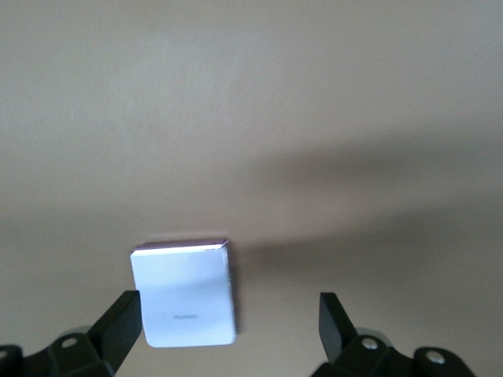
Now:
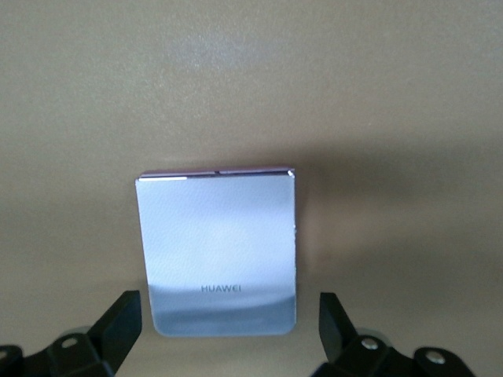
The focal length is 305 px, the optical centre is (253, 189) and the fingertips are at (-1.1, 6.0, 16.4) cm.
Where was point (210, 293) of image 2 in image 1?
[179, 320]
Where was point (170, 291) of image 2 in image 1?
[155, 319]
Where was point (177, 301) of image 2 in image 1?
[159, 325]
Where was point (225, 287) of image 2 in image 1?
[188, 316]
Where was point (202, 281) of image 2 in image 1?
[174, 312]
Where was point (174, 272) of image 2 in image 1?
[157, 307]
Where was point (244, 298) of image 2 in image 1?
[201, 323]
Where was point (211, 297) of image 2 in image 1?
[180, 322]
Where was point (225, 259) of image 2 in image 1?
[187, 299]
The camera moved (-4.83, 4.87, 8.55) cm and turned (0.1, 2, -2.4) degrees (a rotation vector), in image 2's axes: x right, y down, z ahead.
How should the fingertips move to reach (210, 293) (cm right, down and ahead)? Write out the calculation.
Same point in image 1: (179, 320)
Lens distortion: small
Corrected for the turn = (179, 320) rotated by (-0.1, -2, 2.4) degrees = (162, 318)
Parallax in x = 162 - 210 = -48 px
Pixels from centre = 162 - 253 = -91 px
Depth = (focal length × move right - pixels from centre × move ahead) / parallax = (305 × (-4.83) - (-91) × 8.55) / (-48) = (-1473.15 - (-778.05)) / (-48) = -695.1 / (-48) = 14.5 cm
Right of the camera = (x - centre x) × depth / focal length = (210 - 253) × 14.5 / 305 = -2.0 cm
Down from the camera = (y - centre y) × depth / focal length = (293 - 189) × 14.5 / 305 = 4.9 cm
Offset = (right, down, depth) - fingertips = (-2.0, 4.9, 14.5) - (-1.1, 6.0, 16.4) = (-0.9, -1.1, -1.9) cm
Between the fingers? maybe
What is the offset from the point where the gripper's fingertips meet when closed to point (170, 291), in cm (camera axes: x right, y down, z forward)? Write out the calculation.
Same point in image 1: (155, 319)
Lens distortion: small
Corrected for the turn = (155, 319) rotated by (-0.1, -2, 2.4) degrees = (138, 317)
Parallax in x = 138 - 170 = -32 px
Pixels from centre = 138 - 253 = -115 px
Depth = (focal length × move right - pixels from centre × move ahead) / parallax = (305 × (-4.83) - (-115) × 8.55) / (-32) = (-1473.15 - (-983.25)) / (-32) = -489.9 / (-32) = 15.3 cm
Right of the camera = (x - centre x) × depth / focal length = (170 - 253) × 15.3 / 305 = -4.2 cm
Down from the camera = (y - centre y) × depth / focal length = (291 - 189) × 15.3 / 305 = 5.1 cm
Offset = (right, down, depth) - fingertips = (-4.2, 5.1, 15.3) - (-1.1, 6.0, 16.4) = (-3.1, -0.9, -1.1) cm
Between the fingers? maybe
